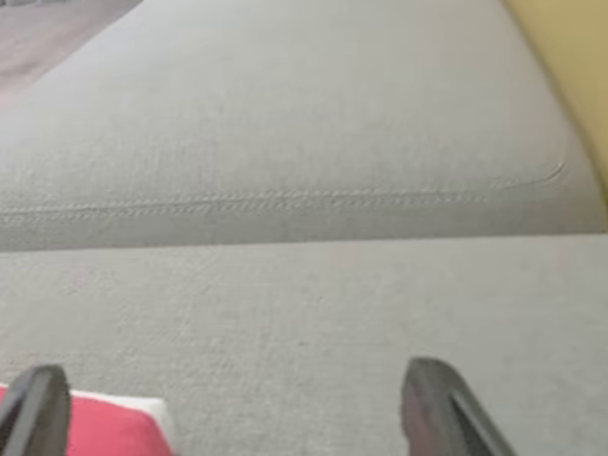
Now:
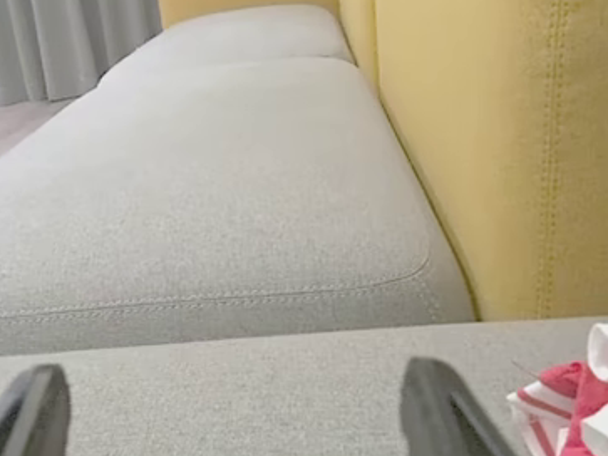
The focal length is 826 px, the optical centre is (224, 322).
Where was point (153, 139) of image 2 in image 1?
[252, 24]
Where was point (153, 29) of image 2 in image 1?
out of view
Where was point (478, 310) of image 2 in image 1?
out of view
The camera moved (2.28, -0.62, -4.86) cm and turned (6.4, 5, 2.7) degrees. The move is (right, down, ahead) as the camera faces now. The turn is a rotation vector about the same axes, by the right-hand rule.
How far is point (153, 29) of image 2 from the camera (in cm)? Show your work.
Match in image 1: out of view, so can't triangulate
Depth ≈ 372.8 cm
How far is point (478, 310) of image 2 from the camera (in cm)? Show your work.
Match in image 1: out of view, so can't triangulate
Depth ≈ 67.6 cm
